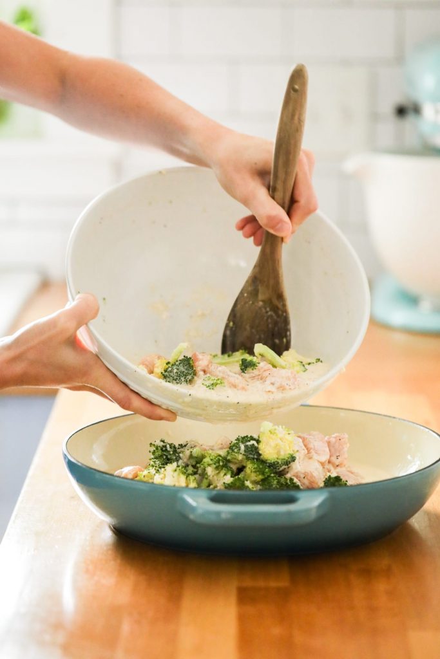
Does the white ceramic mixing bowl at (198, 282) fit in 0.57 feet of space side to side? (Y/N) N.
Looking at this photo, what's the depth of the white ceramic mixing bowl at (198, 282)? 4.6 feet.
